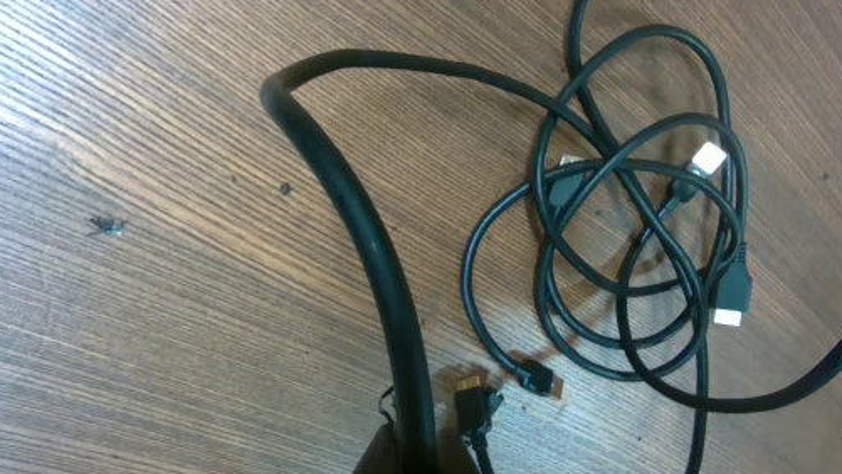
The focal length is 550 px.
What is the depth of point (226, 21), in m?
0.203
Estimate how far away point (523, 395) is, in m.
0.292
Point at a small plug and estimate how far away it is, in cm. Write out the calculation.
Position in the image: (733, 284)
Endpoints: (726, 323), (742, 242)
Apparent size = sqrt((742 - 726)^2 + (323 - 242)^2) = 83 px
Physical size: about 5.1 cm
Depth = focal length * physical size / apparent size = 550 * 5.1 / 83 = 33.8 cm
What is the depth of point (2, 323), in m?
0.192
